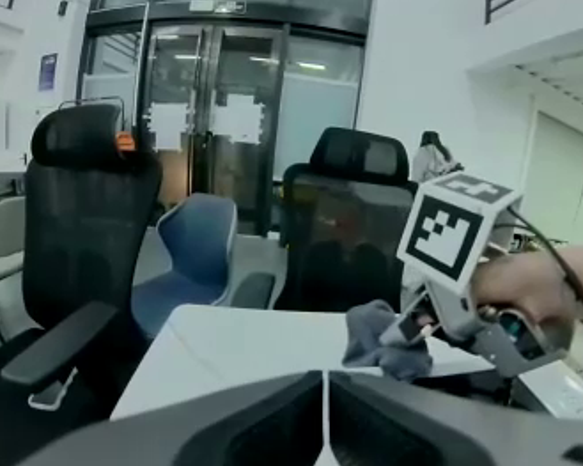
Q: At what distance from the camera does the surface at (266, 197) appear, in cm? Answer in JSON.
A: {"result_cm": 319.1}
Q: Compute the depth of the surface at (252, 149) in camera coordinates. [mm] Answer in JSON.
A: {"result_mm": 3067}
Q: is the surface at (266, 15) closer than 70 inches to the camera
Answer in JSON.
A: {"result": false}
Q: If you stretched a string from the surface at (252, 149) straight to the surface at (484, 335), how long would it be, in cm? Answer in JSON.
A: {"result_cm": 314.3}
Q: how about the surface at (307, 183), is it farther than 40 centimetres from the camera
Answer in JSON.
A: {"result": true}
